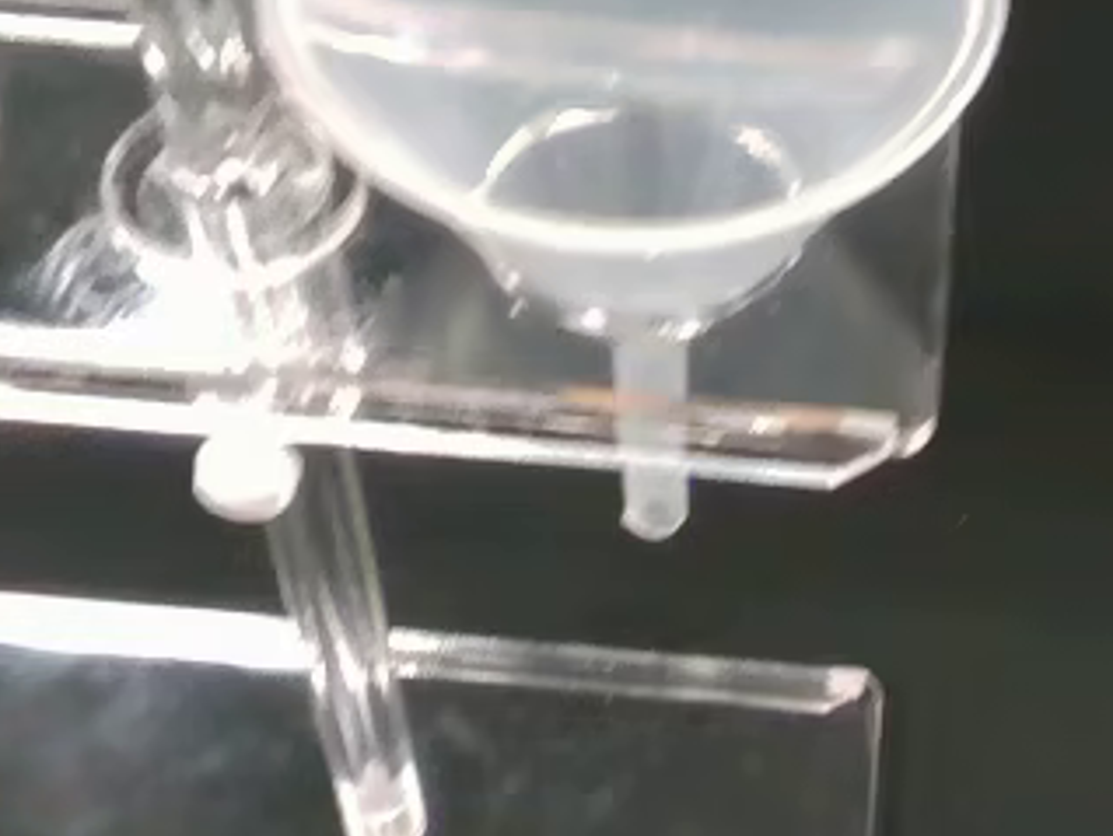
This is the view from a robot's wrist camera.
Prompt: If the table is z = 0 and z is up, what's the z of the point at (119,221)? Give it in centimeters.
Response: Approx. 18.4 centimetres

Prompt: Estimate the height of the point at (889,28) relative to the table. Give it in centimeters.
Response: Approx. 21.1 centimetres

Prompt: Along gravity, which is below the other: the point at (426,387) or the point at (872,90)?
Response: The point at (426,387)

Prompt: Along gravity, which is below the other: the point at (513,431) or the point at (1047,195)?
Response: The point at (1047,195)

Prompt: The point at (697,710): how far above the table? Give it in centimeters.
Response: Approx. 0.0 centimetres

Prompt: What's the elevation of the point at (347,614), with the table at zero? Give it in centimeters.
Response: Approx. 8.5 centimetres

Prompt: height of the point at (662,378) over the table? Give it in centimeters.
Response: Approx. 18.1 centimetres

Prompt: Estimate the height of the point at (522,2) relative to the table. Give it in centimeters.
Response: Approx. 20.0 centimetres

